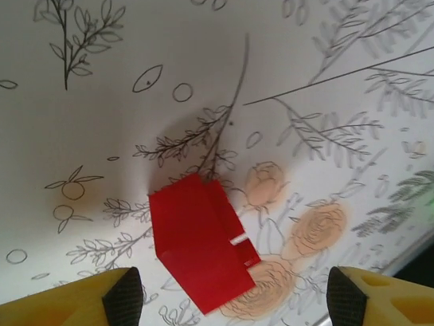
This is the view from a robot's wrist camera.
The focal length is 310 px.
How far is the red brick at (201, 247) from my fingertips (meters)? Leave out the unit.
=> 0.017
